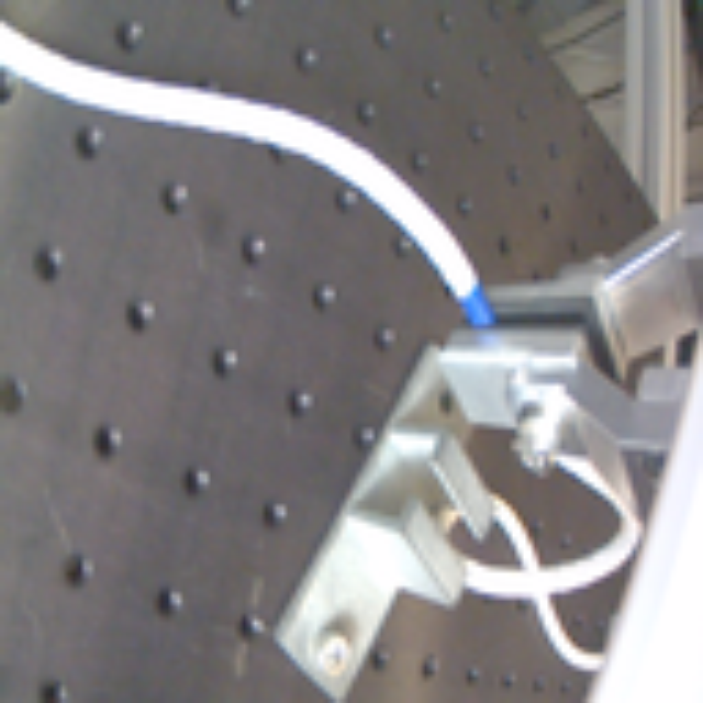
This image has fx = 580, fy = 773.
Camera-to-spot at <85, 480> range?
about 5.0 inches
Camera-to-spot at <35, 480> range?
about 4.7 inches
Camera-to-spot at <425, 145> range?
about 7.7 inches
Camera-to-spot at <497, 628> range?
about 8.4 inches
